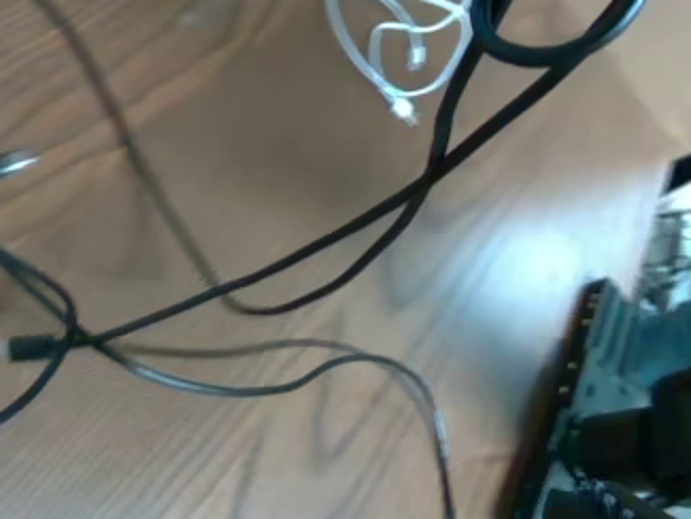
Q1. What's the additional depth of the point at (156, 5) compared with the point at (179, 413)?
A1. 92 millimetres

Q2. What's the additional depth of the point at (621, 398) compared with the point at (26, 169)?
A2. 263 millimetres

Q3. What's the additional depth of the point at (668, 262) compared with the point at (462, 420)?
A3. 2461 millimetres

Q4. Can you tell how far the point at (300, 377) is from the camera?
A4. 457 millimetres

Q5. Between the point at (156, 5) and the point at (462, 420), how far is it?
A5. 383 millimetres

